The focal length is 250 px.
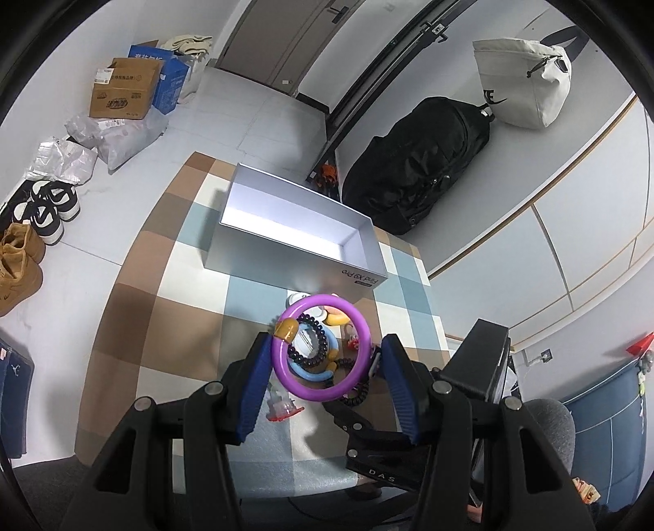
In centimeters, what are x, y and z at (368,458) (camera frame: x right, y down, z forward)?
(3.1, 13.2, 14.9)

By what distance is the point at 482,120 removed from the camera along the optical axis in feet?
1.438

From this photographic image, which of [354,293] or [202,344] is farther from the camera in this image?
[354,293]

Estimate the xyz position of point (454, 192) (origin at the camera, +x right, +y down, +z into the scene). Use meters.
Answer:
(0.327, -0.219, 0.556)

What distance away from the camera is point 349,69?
1.713m

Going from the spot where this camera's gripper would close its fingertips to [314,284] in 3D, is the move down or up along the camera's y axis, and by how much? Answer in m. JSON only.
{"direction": "up", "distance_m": 0.028}

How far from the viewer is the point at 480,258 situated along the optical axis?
0.540 metres

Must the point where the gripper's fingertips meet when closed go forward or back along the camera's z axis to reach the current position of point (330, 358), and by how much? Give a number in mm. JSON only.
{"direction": "forward", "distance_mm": 103}

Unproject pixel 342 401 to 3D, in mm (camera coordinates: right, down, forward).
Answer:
(15, 118, 223)

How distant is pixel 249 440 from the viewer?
0.162 metres

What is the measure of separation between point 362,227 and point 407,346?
6.76 inches

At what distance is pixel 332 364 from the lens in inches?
9.12

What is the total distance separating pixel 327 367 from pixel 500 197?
0.504 m

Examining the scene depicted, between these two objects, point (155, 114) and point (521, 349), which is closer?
point (155, 114)

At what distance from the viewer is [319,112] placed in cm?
203.5

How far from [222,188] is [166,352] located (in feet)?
0.708

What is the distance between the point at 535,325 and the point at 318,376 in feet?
4.660

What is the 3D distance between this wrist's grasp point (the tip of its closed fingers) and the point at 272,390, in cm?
10.2

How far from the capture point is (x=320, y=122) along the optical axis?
186.3cm

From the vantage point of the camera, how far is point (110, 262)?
0.502 metres

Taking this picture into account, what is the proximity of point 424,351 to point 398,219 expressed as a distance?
0.359 m

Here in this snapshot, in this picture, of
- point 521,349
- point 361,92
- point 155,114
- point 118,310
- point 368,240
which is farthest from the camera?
point 361,92

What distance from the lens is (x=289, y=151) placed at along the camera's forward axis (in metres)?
1.304

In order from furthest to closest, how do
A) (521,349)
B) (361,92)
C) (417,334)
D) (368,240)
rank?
(361,92)
(521,349)
(417,334)
(368,240)

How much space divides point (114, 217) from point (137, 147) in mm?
341

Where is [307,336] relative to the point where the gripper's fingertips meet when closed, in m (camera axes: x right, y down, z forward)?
(-0.018, 0.022, 0.110)

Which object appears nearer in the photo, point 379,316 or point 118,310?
point 118,310
